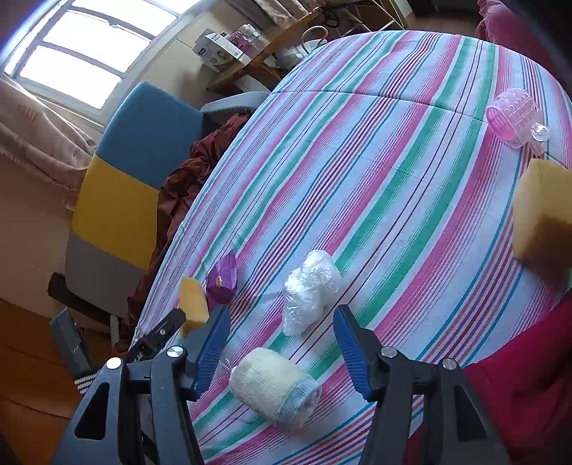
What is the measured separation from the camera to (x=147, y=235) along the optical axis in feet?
2.81

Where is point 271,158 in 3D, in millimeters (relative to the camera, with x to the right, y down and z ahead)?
(-14, -130, 296)

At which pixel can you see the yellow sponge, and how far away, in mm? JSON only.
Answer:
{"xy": [193, 304], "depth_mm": 244}

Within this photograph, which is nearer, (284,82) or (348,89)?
(348,89)

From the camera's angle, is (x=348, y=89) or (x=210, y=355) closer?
(x=210, y=355)

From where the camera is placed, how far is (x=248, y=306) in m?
0.24

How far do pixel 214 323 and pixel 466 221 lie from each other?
17.8 centimetres

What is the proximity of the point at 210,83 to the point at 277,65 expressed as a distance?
1.382ft

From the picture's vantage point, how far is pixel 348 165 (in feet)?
0.68

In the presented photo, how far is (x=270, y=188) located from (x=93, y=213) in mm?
940

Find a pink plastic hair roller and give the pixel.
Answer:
(511,116)

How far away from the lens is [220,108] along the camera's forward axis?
0.60 metres

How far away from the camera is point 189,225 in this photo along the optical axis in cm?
40.0

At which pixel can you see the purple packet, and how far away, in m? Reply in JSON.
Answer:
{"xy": [223, 277], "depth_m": 0.241}

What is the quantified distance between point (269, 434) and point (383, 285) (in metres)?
0.18

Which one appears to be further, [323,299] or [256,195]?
[256,195]

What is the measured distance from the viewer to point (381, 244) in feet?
0.53

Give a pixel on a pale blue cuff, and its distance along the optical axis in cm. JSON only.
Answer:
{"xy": [293, 401], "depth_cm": 12.5}

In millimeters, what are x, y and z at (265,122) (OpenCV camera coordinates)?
(-28, -225, 345)

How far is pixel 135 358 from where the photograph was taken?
14.0 cm

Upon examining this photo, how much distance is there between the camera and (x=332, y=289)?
156 mm
